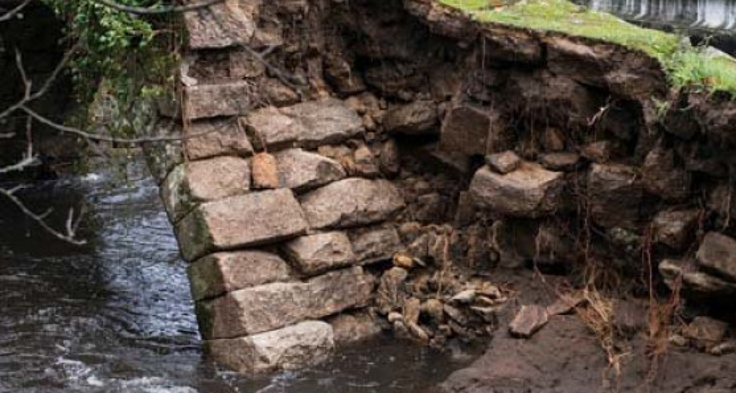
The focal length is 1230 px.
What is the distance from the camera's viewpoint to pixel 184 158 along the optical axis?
965 centimetres

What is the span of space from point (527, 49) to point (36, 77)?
7975 millimetres

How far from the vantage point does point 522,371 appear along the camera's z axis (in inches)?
351

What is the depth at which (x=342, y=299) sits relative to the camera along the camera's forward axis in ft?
32.5

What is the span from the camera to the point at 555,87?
9605 millimetres

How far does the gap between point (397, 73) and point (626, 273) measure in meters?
2.82

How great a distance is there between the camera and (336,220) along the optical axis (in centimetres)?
1009

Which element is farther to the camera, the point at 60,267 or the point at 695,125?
the point at 60,267

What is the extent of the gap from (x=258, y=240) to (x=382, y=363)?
4.43 feet

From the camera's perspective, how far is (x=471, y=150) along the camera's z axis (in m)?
10.2

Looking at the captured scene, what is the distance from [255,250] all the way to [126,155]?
6964 millimetres

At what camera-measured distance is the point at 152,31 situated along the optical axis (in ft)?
32.4

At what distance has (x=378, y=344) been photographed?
983 cm

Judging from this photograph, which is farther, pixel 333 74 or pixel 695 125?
pixel 333 74

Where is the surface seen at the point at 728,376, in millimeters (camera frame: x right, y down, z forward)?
(2432, 1212, 8240)

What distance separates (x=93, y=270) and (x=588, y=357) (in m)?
5.39

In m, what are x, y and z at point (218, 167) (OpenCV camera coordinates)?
(-1.18, -0.23, 9.72)

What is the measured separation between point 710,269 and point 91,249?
681 cm

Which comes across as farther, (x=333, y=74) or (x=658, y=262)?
(x=333, y=74)

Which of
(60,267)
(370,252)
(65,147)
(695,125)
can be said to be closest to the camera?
(695,125)

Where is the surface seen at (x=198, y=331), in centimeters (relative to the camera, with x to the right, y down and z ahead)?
(-140, 112, 1025)

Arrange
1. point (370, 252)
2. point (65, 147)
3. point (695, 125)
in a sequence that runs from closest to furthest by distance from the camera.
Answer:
point (695, 125)
point (370, 252)
point (65, 147)

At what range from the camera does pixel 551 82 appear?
31.6 ft
